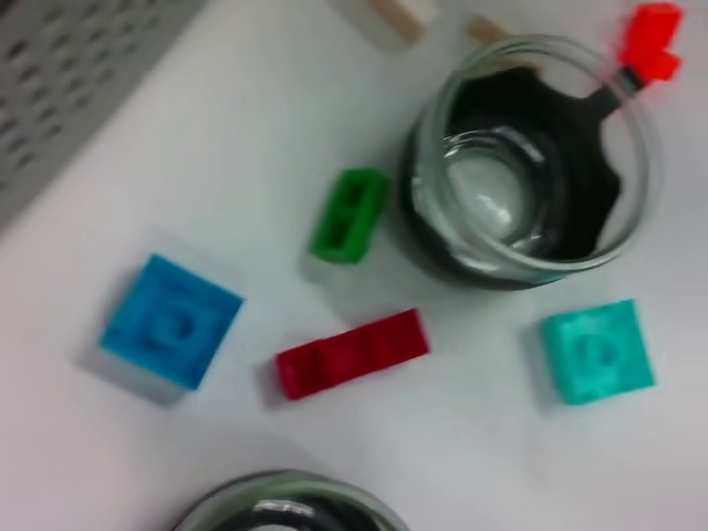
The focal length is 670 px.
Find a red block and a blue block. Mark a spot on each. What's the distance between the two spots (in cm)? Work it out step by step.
Red block: at (318, 365), depth ≈ 21.9 cm
Blue block: at (168, 329), depth ≈ 20.7 cm
Offset across the image ≈ 4.7 cm
Depth offset = 21.9 - 20.7 = 1.2 cm
Distance = √(offset across the image² + depth offset²) = √(4.7² + 1.2²) = 4.9 cm
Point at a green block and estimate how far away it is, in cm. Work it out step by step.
Position in the image: (357, 201)
Edges: (334, 261), (369, 169)
Apparent size = √((369 - 334)² + (261 - 169)²) = 98 px
True size ≈ 3.4 cm
Distance from the camera = focal length · true size / apparent size = 670 · 3.4 / 98 = 23.2 cm
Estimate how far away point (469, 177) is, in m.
0.252
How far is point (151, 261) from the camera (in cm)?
20.9
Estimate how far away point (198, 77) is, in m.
0.236
